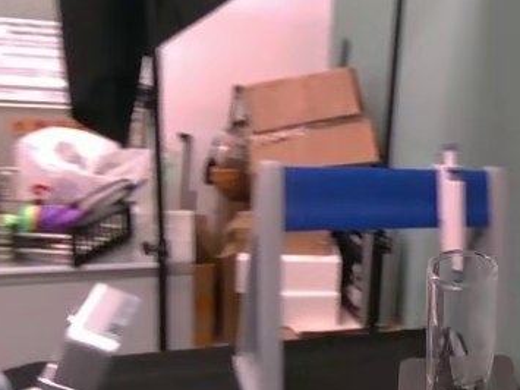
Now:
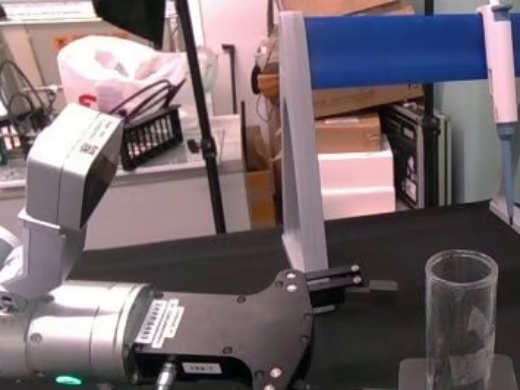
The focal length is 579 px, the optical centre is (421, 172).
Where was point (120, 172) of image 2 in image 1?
[70, 268]
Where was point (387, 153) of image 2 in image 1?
[335, 258]
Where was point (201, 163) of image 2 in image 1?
[152, 264]
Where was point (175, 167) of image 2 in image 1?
[124, 266]
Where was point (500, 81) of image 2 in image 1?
[450, 232]
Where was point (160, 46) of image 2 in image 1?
[124, 145]
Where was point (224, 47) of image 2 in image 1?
[181, 136]
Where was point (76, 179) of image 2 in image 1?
[104, 354]
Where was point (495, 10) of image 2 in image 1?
[450, 171]
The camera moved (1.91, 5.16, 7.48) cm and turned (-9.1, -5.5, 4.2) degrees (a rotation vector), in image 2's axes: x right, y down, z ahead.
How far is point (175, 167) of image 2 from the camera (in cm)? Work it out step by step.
Same point in image 1: (124, 266)
Lens distortion: small
Without the rotation = (124, 266) rotated by (9.1, 5.5, -4.2) degrees = (199, 190)
Shift in x = 199 − 175 = 24 px
Pixels from centre = 199 − 421 = -222 px
Depth = (focal length × move right − pixels from centre × move ahead) ÷ shift = (579 × 1.91 − (-222) × 7.48) ÷ 24 = (1105.89 − (-1660.56)) ÷ 24 = 2766.45 ÷ 24 = 115.3 cm
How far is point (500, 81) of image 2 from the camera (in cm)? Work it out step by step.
Same point in image 1: (450, 232)
Lens distortion: small
Without the rotation = (450, 232) rotated by (9.1, 5.5, -4.2) degrees = (507, 136)
Shift in y = 136 − 81 = 55 px
Pixels from centre = 136 − 172 = -36 px
Depth = (focal length × move down − pixels from centre × move ahead) ÷ shift = (579 × 5.16 − (-36) × 7.48) ÷ 55 = (2987.64 − (-269.28)) ÷ 55 = 3256.92 ÷ 55 = 59.2 cm
